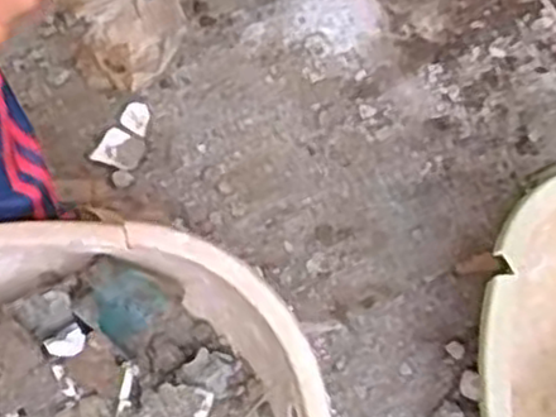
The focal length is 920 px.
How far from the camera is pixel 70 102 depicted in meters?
1.037

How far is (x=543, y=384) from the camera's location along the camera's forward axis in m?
0.881

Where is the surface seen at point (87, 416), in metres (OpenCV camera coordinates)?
(-0.164, 0.180, 0.784)

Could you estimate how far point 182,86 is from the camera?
3.447 feet

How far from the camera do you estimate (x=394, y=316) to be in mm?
919

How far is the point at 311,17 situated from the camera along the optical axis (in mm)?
1071

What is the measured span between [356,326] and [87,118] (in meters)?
0.380

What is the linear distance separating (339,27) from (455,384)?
1.412ft

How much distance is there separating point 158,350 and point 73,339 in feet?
0.300

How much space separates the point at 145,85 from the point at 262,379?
38.9cm

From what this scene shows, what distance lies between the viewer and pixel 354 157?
0.999 m

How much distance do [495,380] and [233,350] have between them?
0.250 meters

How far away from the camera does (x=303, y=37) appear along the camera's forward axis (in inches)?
41.78

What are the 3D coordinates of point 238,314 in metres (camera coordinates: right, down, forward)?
(-0.036, 0.095, 0.820)

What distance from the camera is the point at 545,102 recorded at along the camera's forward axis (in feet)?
3.390

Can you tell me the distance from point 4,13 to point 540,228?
609mm

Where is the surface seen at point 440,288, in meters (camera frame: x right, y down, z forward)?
(0.166, 0.082, 0.927)

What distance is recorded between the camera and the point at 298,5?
42.60 inches
